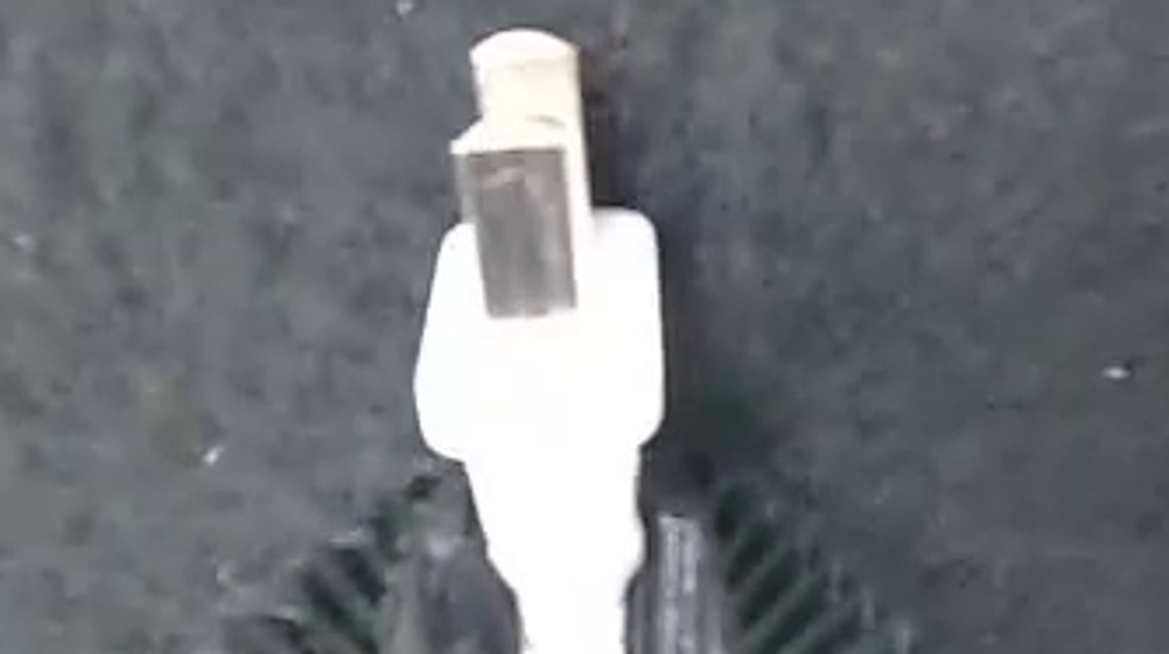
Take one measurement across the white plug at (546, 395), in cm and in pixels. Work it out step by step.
Real size ≈ 1.5 cm
Endpoints: (418, 395), (663, 395)
Size in the image = 663 - 418 = 245 px
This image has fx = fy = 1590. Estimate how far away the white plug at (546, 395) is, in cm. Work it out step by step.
Depth = focal length × real size / size in the image = 1590 × 1.5 / 245 = 9.7 cm
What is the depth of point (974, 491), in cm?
11.4
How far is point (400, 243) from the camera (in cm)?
10.7
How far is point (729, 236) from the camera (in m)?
0.107
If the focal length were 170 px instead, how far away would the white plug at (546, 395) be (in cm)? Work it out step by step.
Depth = focal length × real size / size in the image = 170 × 1.5 / 245 = 1.0 cm
